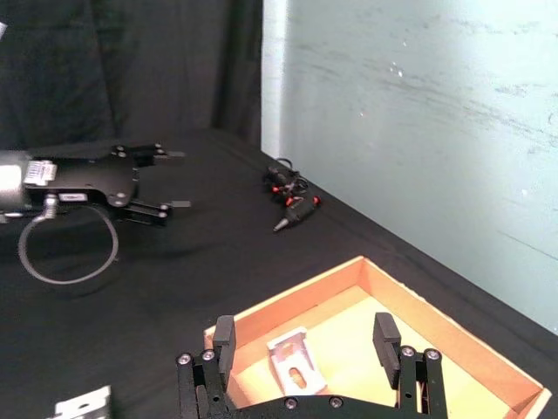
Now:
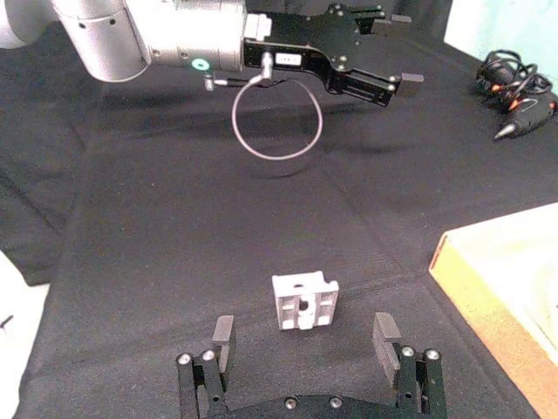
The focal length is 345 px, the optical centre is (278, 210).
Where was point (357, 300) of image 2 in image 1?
[144, 406]
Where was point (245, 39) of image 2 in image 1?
[26, 185]
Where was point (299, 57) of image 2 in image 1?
[83, 194]
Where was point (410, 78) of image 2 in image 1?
[179, 204]
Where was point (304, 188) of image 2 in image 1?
[106, 303]
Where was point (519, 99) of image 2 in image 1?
[292, 197]
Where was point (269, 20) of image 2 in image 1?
[53, 165]
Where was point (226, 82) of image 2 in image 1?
[20, 214]
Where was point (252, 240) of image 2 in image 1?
[44, 368]
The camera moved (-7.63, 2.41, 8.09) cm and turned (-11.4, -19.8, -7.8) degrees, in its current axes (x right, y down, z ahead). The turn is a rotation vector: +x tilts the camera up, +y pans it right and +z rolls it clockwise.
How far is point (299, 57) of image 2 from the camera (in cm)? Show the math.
Same point in image 1: (83, 194)
Lens distortion: small
With the camera's turn undone = (83, 194) rotated by (11.4, 19.8, 7.8) degrees = (223, 113)
Shift in x = 223 - 299 = -76 px
Pixels from centre = 223 - 278 = -55 px
Depth = (focal length * move right - pixels from centre * move ahead) / shift = (345 * (-7.63) - (-55) * 8.09) / (-76) = (-2632.35 - (-444.95)) / (-76) = -2187.4 / (-76) = 28.8 cm
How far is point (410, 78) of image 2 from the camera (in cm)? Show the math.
Same point in image 1: (179, 204)
Lens distortion: small
With the camera's turn undone = (179, 204) rotated by (11.4, 19.8, 7.8) degrees = (306, 130)
Shift in x = 306 - 410 = -104 px
Pixels from centre = 306 - 278 = 28 px
Depth = (focal length * move right - pixels from centre * move ahead) / shift = (345 * (-7.63) - 28 * 8.09) / (-104) = (-2632.35 - 226.52) / (-104) = -2858.87 / (-104) = 27.5 cm
